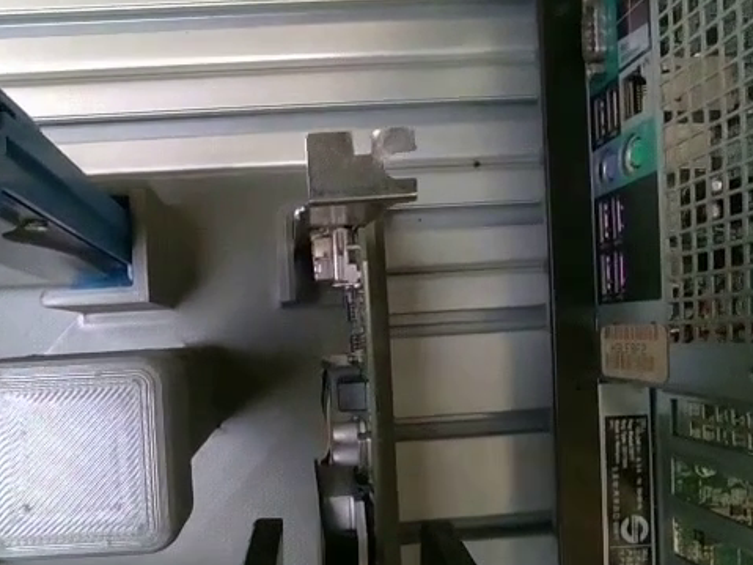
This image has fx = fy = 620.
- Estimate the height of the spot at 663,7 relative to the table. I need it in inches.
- roughly 2.5 inches
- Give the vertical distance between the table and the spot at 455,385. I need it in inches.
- roughly 0.0 inches
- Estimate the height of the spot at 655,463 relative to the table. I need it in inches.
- roughly 0.6 inches
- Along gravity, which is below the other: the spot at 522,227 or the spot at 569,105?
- the spot at 522,227
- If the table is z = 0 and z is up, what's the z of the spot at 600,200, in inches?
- roughly 0.9 inches
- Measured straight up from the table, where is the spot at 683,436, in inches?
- roughly 1.1 inches
